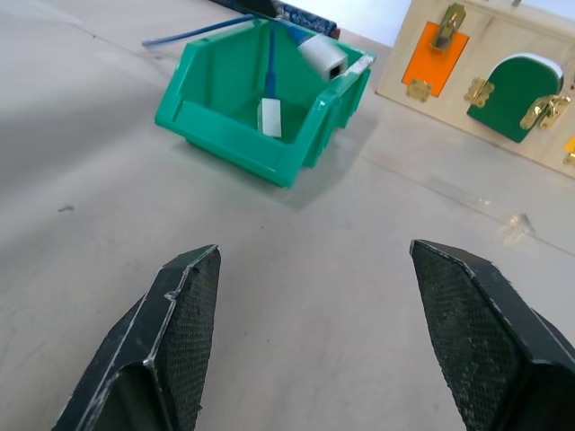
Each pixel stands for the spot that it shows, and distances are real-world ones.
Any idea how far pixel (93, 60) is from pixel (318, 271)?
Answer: Close to 12.9 inches.
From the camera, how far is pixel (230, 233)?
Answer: About 9.4 inches.
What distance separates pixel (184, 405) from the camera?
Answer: Its depth is about 2.7 inches.
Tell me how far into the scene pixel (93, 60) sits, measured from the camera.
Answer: That's 14.5 inches.
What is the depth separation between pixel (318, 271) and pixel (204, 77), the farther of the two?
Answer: About 1.9 inches further away.
